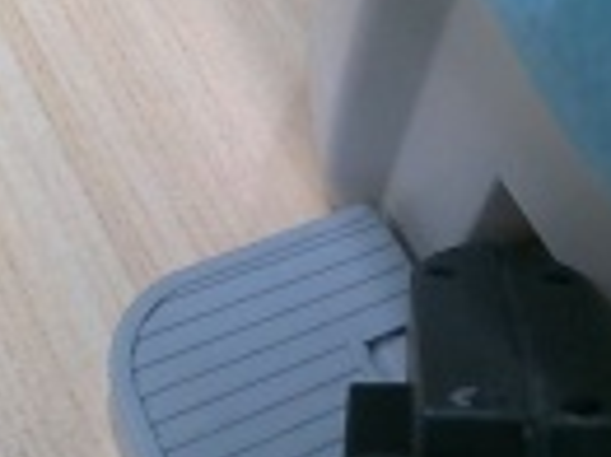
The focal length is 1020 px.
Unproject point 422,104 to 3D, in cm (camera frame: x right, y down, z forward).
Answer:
(1.1, -1.1, 9.4)

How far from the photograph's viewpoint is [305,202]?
13.4cm

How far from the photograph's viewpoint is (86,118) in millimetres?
135

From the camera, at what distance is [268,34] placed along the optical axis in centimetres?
14.9

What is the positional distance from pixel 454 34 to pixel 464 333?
0.028 metres

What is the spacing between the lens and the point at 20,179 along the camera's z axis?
0.129 m

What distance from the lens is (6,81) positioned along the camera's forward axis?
13.7 cm

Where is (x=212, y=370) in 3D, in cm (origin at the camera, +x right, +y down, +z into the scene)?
(-1.0, 1.5, 10.8)

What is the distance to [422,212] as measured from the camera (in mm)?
115

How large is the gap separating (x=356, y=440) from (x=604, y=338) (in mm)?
21

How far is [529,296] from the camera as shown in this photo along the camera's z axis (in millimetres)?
85

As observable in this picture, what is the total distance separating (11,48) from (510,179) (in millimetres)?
81

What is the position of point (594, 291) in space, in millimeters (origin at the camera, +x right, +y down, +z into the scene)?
(25, 5, 85)

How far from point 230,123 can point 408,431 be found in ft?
0.226

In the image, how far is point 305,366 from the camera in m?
0.109

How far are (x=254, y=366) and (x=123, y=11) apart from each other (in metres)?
0.062

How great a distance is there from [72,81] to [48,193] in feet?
0.060

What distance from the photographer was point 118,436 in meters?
0.110
